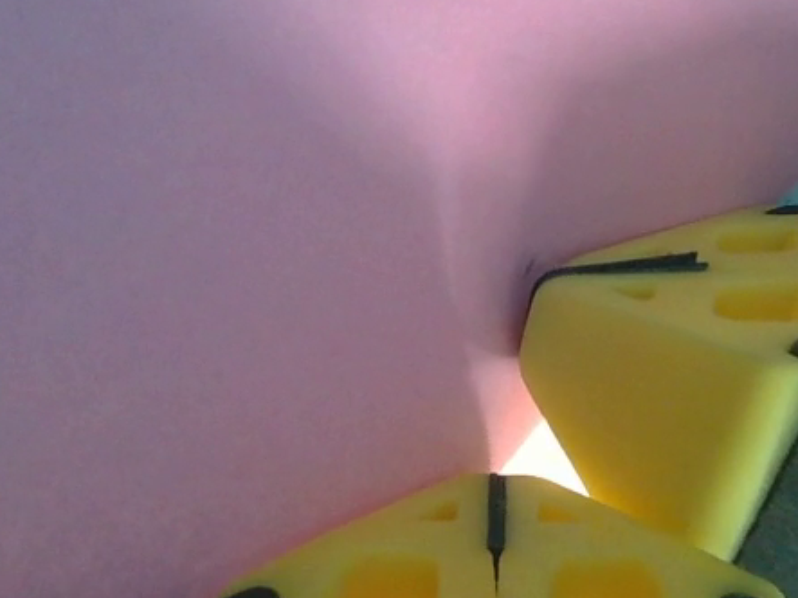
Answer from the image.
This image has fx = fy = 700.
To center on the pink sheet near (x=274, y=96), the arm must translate left.
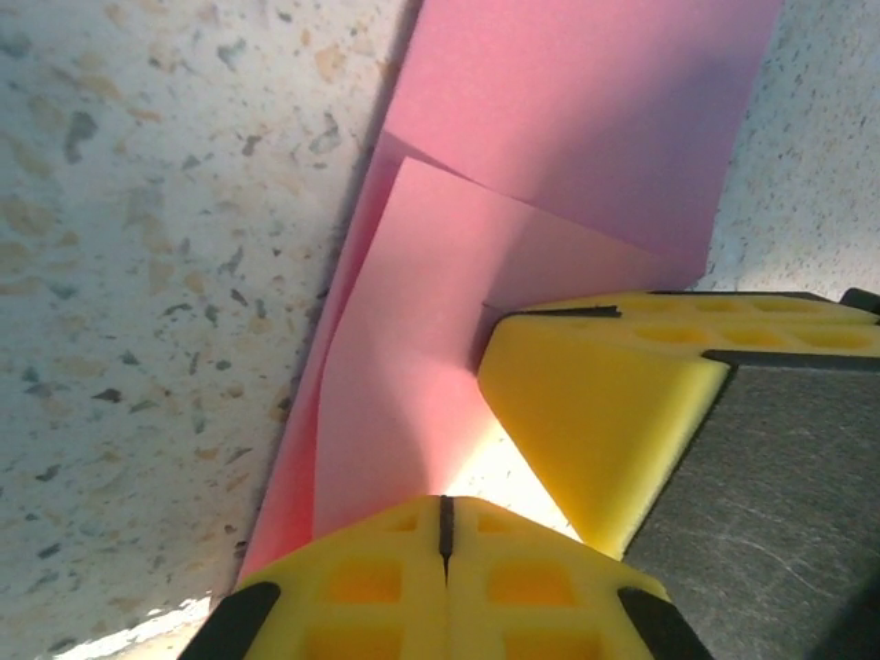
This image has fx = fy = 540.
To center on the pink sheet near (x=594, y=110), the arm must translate right.
